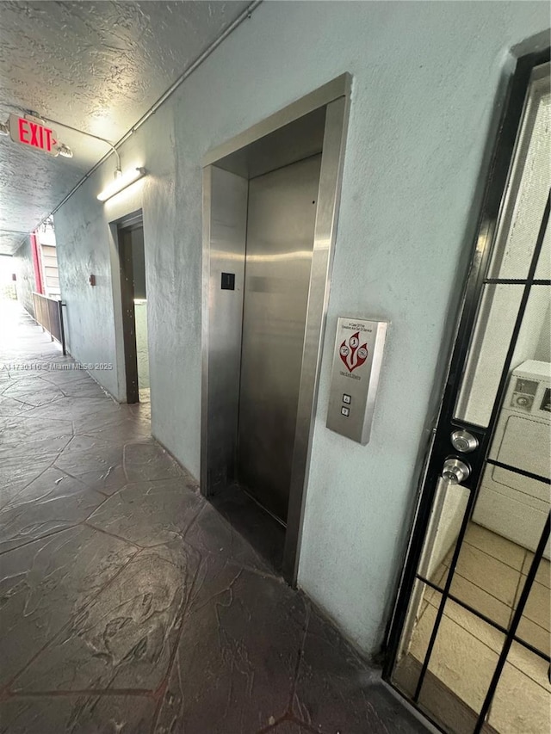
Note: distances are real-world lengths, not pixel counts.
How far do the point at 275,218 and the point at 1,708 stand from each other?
2494mm

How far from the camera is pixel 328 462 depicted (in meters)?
1.29

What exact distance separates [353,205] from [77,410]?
3.90 m

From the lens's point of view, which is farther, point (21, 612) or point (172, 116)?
point (172, 116)

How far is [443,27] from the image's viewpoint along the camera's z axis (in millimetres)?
829

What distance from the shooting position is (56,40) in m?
1.64

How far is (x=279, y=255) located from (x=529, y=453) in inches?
72.4

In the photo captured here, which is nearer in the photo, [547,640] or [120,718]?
[120,718]

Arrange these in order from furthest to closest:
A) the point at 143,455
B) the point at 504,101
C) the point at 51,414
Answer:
the point at 51,414
the point at 143,455
the point at 504,101

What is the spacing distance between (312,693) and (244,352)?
69.0 inches

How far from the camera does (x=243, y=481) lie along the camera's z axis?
2.32m

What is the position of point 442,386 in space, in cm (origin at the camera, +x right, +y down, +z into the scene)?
(55, 6, 94)

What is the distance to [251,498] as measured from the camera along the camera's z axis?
223cm

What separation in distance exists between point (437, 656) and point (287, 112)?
8.16ft

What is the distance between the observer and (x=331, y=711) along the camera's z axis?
1094 mm

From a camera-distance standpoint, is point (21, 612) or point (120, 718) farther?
point (21, 612)

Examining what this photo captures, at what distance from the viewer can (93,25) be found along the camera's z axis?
4.96ft

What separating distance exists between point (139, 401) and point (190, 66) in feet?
11.4

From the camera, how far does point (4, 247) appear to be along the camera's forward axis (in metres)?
12.2

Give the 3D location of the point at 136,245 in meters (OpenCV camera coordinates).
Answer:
(-1.82, -1.59, 3.76)

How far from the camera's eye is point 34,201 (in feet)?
16.7

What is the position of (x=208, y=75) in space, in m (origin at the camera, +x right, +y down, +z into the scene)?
(-0.39, -1.70, 1.67)

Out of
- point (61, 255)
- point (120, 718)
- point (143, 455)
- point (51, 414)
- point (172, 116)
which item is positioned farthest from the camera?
point (61, 255)
